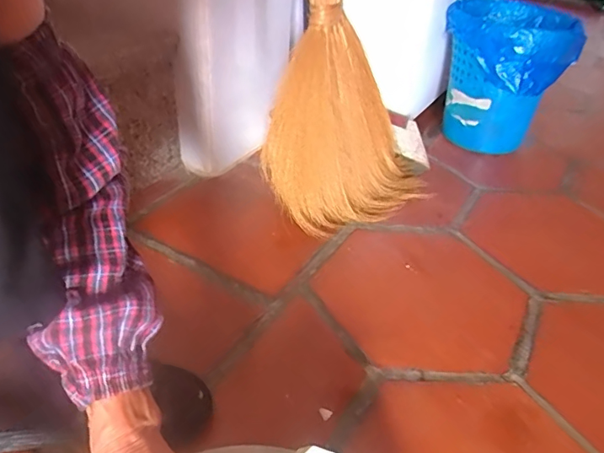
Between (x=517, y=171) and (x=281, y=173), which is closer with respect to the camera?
(x=281, y=173)

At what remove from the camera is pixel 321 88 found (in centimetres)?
67.9

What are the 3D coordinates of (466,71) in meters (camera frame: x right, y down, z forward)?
(0.291, -0.273, 0.844)

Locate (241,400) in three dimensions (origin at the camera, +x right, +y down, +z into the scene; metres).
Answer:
(-0.060, 0.174, 0.477)

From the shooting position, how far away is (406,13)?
786 millimetres

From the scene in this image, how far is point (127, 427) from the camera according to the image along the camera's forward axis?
32.4 cm

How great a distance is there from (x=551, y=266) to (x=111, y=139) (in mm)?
651

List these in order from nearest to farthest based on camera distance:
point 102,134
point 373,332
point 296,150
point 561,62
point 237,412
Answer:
point 102,134 → point 237,412 → point 373,332 → point 296,150 → point 561,62

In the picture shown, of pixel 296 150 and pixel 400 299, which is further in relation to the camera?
pixel 296 150

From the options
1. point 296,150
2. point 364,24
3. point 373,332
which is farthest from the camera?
point 364,24

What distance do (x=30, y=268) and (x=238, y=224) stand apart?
0.48 m

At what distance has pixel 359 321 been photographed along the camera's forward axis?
1.899ft

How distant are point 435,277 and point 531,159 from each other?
0.45 meters

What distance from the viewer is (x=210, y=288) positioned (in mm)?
617

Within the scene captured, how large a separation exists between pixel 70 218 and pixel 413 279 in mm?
444

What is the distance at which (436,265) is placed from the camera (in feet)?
2.19

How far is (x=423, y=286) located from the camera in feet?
2.08

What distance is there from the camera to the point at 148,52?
698mm

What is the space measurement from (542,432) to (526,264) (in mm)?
333

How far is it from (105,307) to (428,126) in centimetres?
91.7

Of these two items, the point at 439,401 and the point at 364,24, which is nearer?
the point at 439,401

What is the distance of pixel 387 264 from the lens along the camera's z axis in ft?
2.17

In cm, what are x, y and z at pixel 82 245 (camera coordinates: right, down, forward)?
(-15.0, 1.3, 33.6)
